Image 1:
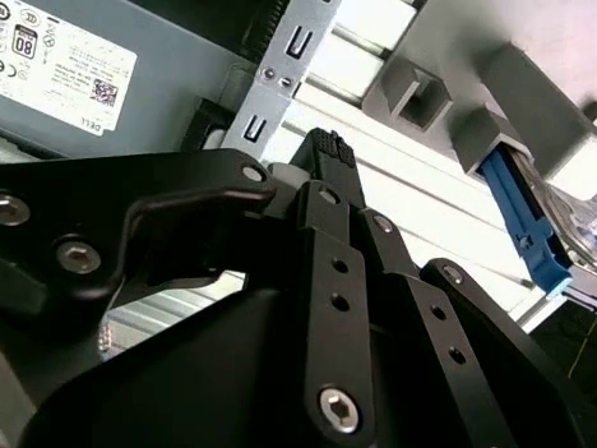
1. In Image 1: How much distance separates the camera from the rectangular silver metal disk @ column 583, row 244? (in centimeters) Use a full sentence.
Measured from the camera, the rectangular silver metal disk @ column 583, row 244 is 26.8 cm away.
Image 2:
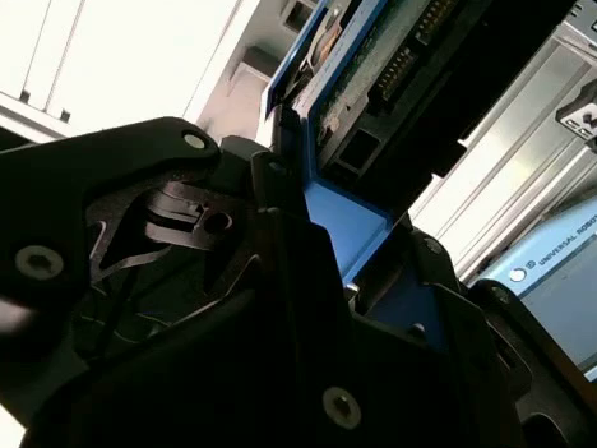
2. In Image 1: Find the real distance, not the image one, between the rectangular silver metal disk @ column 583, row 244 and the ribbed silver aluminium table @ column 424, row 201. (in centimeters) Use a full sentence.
The rectangular silver metal disk @ column 583, row 244 and the ribbed silver aluminium table @ column 424, row 201 sit about 15.8 cm from each other.
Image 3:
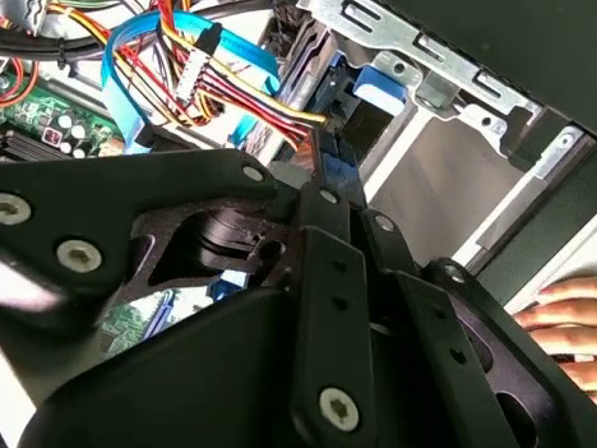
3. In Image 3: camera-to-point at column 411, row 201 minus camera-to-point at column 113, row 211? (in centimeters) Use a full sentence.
The depth gap between the point at column 113, row 211 and the farther point at column 411, row 201 is 21.5 cm.
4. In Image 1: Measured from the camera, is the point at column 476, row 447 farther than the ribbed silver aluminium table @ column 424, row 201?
no
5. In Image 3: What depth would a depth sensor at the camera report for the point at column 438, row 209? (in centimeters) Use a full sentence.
The point at column 438, row 209 lies at roughly 26.1 cm from the camera.
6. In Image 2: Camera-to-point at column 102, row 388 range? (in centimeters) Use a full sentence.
The point at column 102, row 388 sits 6.2 cm from the camera.
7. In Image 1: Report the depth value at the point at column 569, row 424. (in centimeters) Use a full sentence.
The photo places the point at column 569, row 424 at a depth of 8.7 cm.
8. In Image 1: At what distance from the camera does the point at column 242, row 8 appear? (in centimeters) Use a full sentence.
The z-distance from the camera to the point at column 242, row 8 is 23.6 cm.
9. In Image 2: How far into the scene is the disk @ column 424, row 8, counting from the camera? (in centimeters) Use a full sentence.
The camera depth at the disk @ column 424, row 8 is 11.2 cm.
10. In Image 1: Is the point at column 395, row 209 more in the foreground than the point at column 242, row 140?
no
